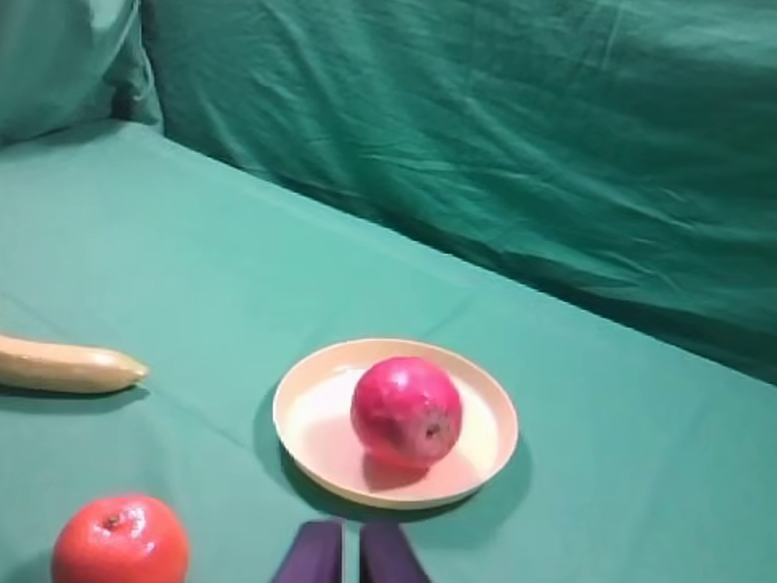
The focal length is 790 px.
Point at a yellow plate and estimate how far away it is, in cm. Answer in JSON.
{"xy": [312, 434], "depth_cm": 59.9}
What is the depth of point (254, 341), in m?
0.697
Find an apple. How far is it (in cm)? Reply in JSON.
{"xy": [406, 413], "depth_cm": 52.7}
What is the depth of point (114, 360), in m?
0.617
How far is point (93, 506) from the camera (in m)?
0.464
